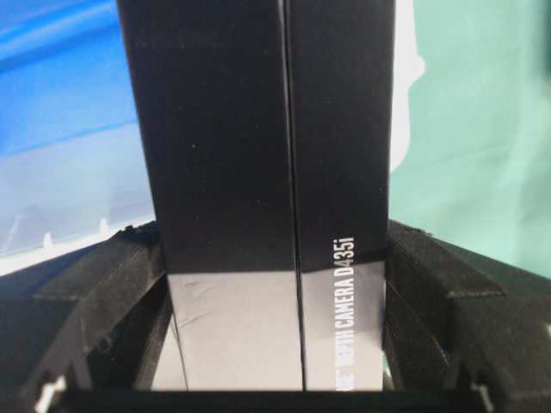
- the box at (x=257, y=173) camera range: 12.3 cm
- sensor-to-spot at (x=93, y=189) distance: 43.9 cm
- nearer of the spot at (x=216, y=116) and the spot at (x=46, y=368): the spot at (x=46, y=368)
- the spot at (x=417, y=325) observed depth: 12.8 cm
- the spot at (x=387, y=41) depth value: 11.2 cm
